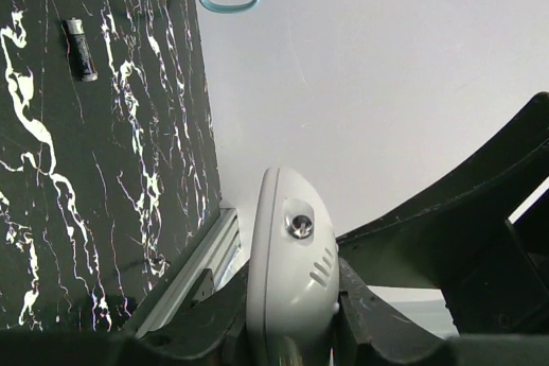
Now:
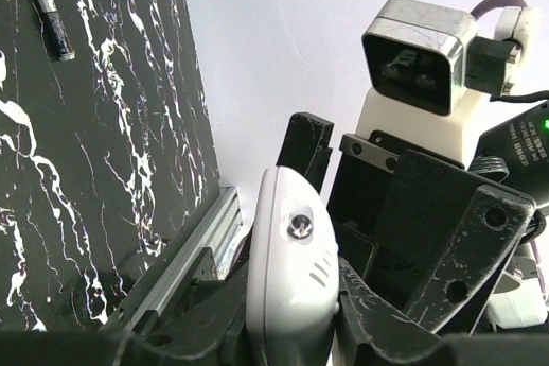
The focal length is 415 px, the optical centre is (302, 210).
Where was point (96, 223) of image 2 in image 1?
[106, 242]
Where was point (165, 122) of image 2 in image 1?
[174, 143]
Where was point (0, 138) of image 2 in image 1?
[23, 155]
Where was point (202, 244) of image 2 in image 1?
[203, 265]
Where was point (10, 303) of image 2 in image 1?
[21, 322]
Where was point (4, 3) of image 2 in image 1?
[36, 25]
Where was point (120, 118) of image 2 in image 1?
[133, 138]
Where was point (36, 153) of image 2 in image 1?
[55, 171]
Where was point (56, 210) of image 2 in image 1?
[70, 228]
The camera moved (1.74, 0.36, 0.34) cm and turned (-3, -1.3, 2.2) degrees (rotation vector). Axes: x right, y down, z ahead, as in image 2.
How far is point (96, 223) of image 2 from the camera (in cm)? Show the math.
Match in image 1: (106, 242)
Lens distortion: small
Without the rotation = (106, 242) rotated by (3, 1.3, -2.2) degrees = (119, 227)
Parallax in x = 119 - 96 = 23 px
Pixels from centre = 119 - 302 = -183 px
Depth = (focal length * move right - pixels from centre * move ahead) / parallax = (415 * 1.74 - (-183) * 0.34) / 23 = (722.1 - (-62.22)) / 23 = 784.32 / 23 = 34.1 cm
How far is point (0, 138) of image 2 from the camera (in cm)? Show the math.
Match in image 1: (23, 155)
Lens distortion: small
Without the rotation = (23, 155) rotated by (3, 1.3, -2.2) degrees = (32, 144)
Parallax in x = 32 - 0 = 32 px
Pixels from centre = 32 - 302 = -270 px
Depth = (focal length * move right - pixels from centre * move ahead) / parallax = (415 * 1.74 - (-270) * 0.34) / 32 = (722.1 - (-91.8)) / 32 = 813.9 / 32 = 25.4 cm
